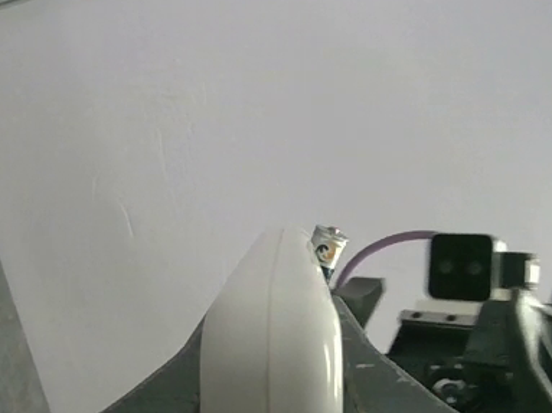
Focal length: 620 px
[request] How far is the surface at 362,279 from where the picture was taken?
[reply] 14.6 inches
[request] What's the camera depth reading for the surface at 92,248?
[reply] 33.2 inches
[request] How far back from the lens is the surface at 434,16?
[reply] 36.5 inches
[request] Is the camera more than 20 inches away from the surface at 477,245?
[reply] No
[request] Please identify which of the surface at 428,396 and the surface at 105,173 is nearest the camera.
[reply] The surface at 428,396
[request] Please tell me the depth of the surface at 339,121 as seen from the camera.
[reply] 35.2 inches
